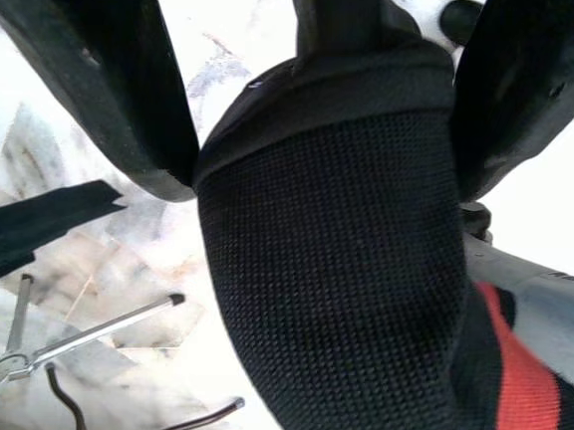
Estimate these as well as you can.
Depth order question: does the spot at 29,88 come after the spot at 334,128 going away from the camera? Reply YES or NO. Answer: YES
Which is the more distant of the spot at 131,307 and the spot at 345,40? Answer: The spot at 131,307
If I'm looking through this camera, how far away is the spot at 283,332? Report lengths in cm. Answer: ~6.3 centimetres
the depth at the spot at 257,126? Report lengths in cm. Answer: ~6.9 centimetres
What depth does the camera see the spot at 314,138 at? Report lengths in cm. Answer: ~6.4 centimetres
